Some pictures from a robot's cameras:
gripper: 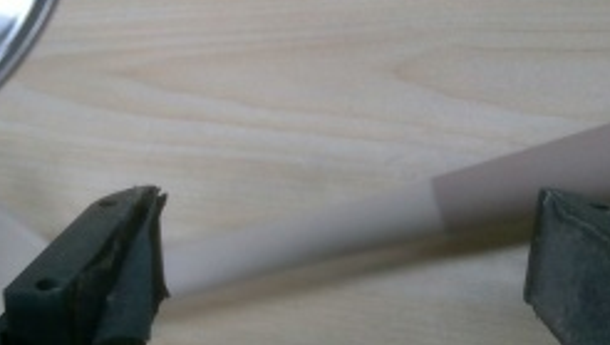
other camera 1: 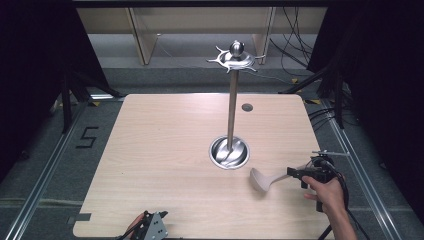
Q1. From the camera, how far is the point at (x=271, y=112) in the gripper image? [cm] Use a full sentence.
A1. The image puts the point at (x=271, y=112) in the gripper image at a depth of 17.0cm.

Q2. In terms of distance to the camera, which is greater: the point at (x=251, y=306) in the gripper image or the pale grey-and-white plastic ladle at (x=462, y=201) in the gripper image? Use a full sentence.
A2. Of the point at (x=251, y=306) in the gripper image and the pale grey-and-white plastic ladle at (x=462, y=201) in the gripper image, the camera is farther from the point at (x=251, y=306) in the gripper image.

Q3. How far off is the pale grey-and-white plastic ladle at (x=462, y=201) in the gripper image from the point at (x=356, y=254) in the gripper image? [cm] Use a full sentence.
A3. Taking depth into account, the point at (x=356, y=254) in the gripper image and the pale grey-and-white plastic ladle at (x=462, y=201) in the gripper image are 3.2cm apart.

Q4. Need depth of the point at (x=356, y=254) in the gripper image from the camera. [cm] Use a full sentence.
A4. Relative to the camera, the point at (x=356, y=254) in the gripper image sits at a depth of 14.6cm.

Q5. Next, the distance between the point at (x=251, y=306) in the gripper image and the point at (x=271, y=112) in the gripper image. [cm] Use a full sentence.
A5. The real-world distance between the point at (x=251, y=306) in the gripper image and the point at (x=271, y=112) in the gripper image is approximately 6.0cm.

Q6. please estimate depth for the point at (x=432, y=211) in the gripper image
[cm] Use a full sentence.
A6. Along the camera's viewing axis, the point at (x=432, y=211) in the gripper image is 13.5cm out.

